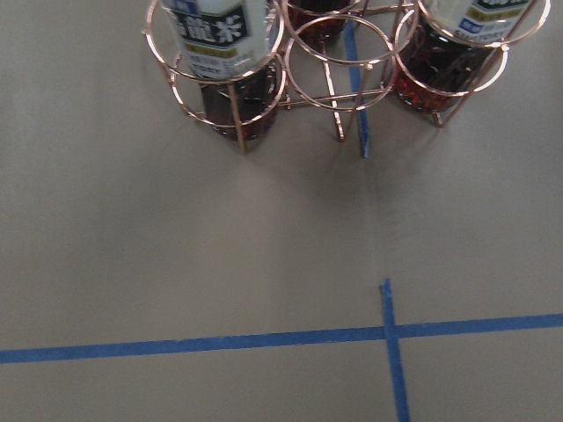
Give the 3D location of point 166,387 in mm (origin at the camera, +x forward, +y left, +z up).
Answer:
(311, 88, -132)

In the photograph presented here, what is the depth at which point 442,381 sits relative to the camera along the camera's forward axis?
310mm

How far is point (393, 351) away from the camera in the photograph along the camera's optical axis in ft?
1.035

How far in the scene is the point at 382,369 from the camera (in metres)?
0.312

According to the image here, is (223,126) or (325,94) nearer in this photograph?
(223,126)

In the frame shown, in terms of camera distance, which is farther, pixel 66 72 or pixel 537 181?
pixel 66 72

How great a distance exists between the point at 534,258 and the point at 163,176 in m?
0.316

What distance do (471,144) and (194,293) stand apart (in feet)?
0.880

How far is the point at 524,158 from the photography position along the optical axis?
0.354 m

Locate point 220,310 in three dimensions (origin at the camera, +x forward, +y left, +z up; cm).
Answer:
(32.5, 4.9, -7.7)

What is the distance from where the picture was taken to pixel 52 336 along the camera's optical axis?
0.321 metres

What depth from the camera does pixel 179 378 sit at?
0.313 meters

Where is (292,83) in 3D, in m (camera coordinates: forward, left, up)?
(0.345, -0.009, 0.109)

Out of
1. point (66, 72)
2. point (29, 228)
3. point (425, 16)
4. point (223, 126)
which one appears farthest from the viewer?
point (66, 72)

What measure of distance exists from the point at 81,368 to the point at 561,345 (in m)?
0.372

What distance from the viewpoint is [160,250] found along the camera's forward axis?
337 mm

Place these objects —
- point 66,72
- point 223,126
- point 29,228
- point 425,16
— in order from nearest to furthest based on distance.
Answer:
point 425,16
point 223,126
point 29,228
point 66,72

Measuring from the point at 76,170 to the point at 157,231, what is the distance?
93 millimetres

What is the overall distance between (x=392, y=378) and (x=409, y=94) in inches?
9.12

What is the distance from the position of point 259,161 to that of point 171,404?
0.206 meters

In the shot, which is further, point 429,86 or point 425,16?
point 429,86

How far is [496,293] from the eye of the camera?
0.325 metres

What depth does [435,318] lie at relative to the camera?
0.321 m
